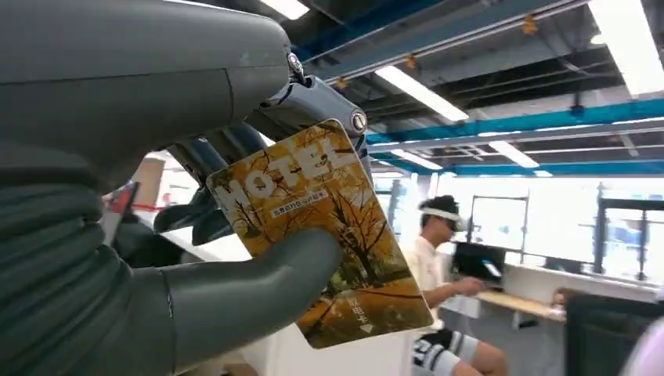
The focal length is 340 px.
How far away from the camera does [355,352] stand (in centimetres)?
37.3

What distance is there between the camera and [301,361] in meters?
0.335

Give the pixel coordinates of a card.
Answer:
(329, 227)

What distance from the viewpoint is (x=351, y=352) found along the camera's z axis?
1.214 ft
